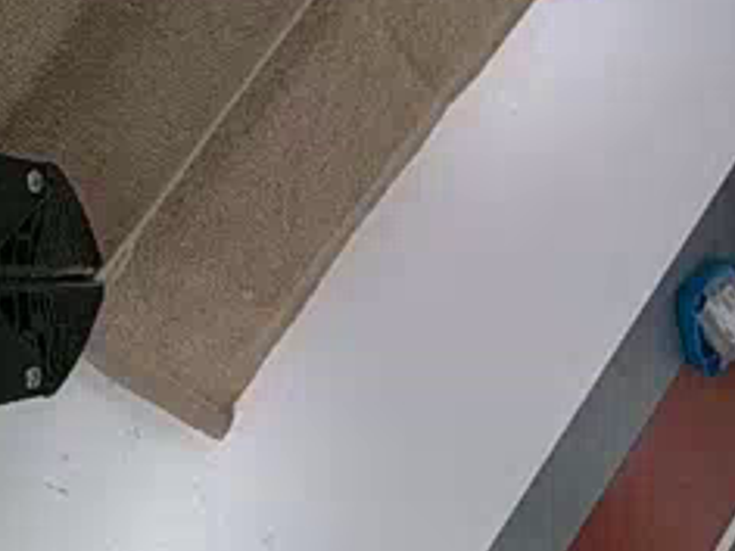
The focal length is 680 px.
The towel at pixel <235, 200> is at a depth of 27.8cm.
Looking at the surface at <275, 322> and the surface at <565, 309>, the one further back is the surface at <565, 309>.
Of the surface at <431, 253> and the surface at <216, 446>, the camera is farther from the surface at <431, 253>.
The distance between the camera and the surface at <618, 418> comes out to 195.9cm.
